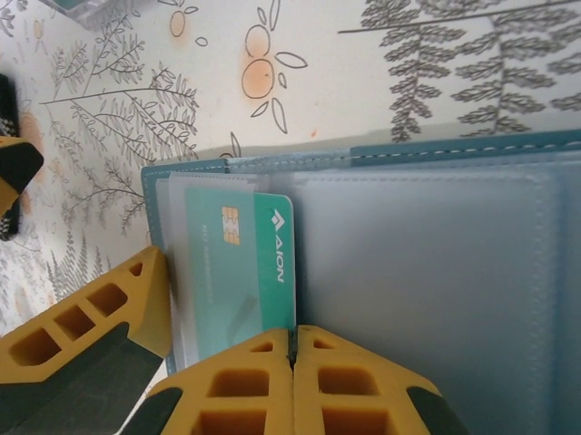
Between the surface at (416, 397) and the surface at (194, 233), the one that comes first in depth is the surface at (416, 397).
Between the surface at (141, 267) and the surface at (102, 83), the object deeper in the scene is the surface at (102, 83).
Of the surface at (501, 30) and the surface at (218, 276), the one with the larger depth is the surface at (218, 276).
The z-distance from the camera to the surface at (393, 265) is 0.082 m.
A straight line from the surface at (218, 276) to the surface at (393, 265) would be 0.060 m long.
